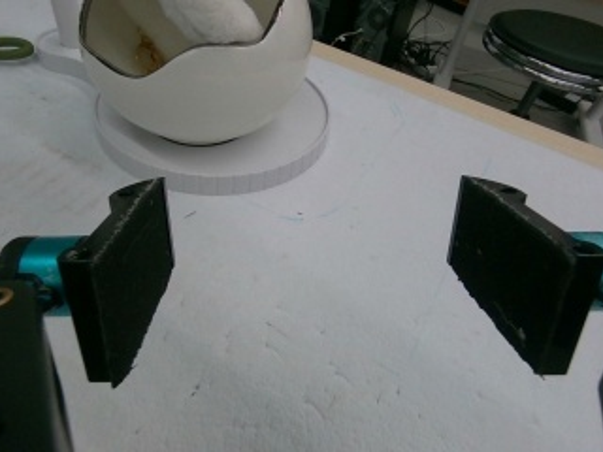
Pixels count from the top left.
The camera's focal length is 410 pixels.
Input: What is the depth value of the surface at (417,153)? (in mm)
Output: 309mm.
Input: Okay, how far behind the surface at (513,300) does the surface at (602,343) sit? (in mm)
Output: 125mm.
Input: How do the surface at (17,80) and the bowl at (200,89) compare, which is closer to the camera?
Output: The bowl at (200,89).
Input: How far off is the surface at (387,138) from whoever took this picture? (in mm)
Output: 317mm.
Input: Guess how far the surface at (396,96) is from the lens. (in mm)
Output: 363mm.
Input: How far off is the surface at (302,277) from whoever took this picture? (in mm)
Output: 216mm.
